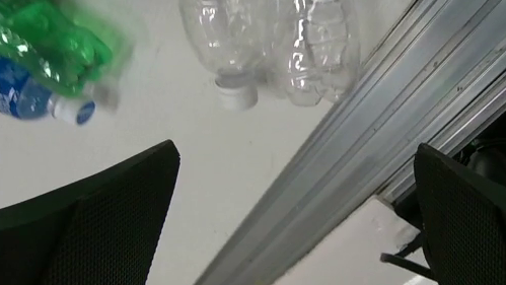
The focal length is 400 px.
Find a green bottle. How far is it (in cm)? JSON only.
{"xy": [30, 31], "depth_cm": 32.1}
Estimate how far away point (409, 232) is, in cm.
38.6
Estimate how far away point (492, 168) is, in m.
0.277
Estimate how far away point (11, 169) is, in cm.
48.9
